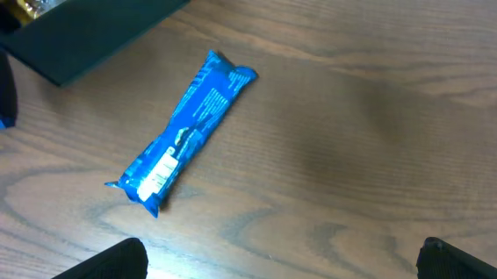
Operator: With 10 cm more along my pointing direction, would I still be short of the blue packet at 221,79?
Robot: Yes.
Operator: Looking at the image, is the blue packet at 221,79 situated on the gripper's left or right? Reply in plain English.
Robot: For the blue packet at 221,79, it's left.
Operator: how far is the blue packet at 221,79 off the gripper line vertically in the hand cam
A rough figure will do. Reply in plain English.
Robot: Looks like 2 cm up.
